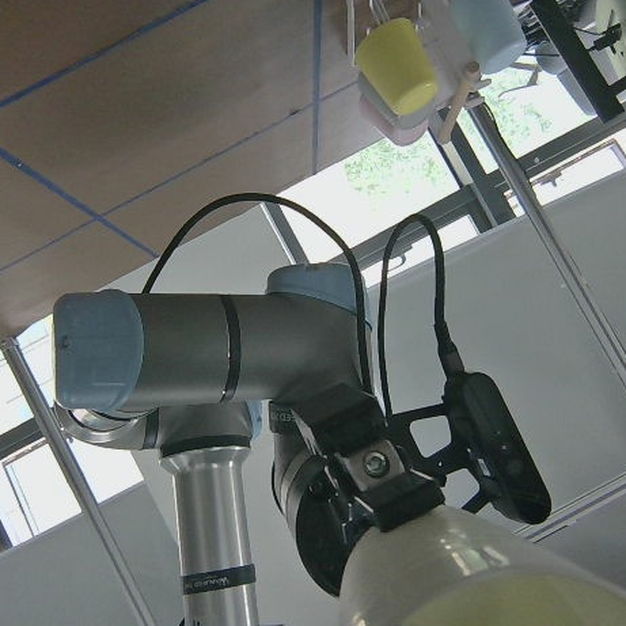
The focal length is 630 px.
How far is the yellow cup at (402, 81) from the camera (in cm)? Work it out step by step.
Actual span ≈ 10.1 cm
Edges: (376, 28), (418, 111)
Span in the image = √((418 - 376)² + (111 - 28)²) = 93 px
Depth = focal length · actual span / span in the image = 630 · 10.1 / 93 = 68.4 cm
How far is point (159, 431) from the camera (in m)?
0.666
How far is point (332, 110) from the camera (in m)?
1.092
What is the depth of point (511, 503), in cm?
34.1
